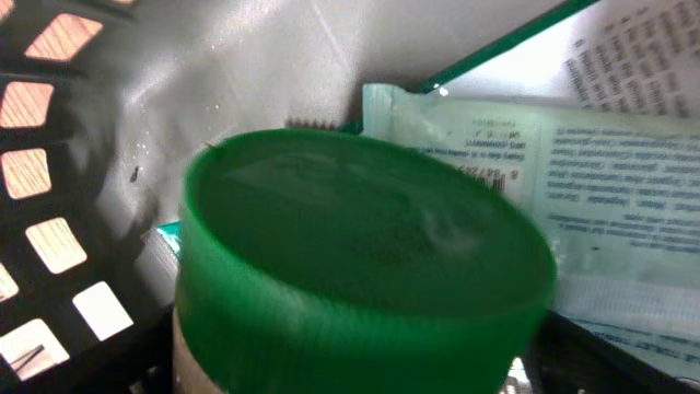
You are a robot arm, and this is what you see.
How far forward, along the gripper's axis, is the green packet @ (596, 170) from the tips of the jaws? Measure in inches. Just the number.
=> 0.5
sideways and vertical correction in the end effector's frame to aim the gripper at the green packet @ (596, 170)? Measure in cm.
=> 6.3 to the right, 3.9 up
